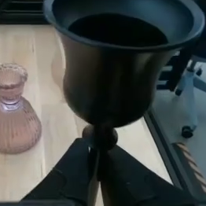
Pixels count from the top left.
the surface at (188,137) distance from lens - 62 inches
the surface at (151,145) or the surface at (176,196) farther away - the surface at (151,145)
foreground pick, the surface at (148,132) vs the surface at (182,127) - the surface at (148,132)
